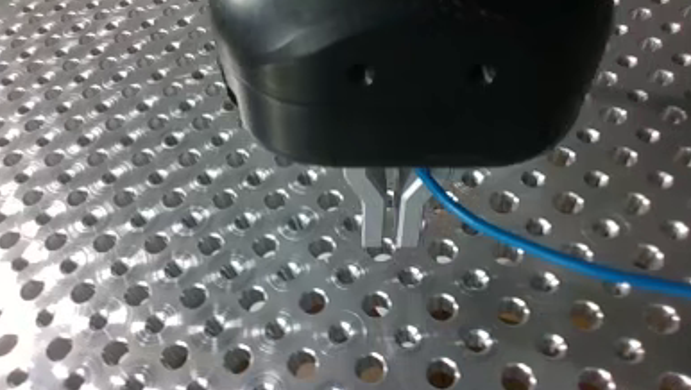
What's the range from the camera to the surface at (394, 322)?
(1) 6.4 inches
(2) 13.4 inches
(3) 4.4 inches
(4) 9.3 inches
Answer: 1
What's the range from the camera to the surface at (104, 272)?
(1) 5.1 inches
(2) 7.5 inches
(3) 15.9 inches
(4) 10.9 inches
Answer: 2
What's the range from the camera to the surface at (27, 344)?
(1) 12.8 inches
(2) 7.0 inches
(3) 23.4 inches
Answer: 2
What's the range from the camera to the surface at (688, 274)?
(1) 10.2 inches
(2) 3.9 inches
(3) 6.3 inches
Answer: 3
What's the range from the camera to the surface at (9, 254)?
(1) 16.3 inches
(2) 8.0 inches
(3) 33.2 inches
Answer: 2
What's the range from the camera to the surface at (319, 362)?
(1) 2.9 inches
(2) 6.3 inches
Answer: 2
